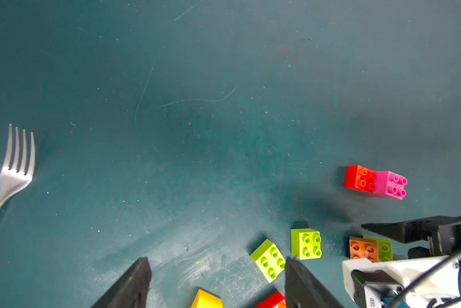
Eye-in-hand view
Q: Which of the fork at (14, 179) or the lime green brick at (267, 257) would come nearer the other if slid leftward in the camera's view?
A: the lime green brick
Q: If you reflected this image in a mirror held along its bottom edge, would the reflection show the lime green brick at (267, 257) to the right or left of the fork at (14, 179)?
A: right
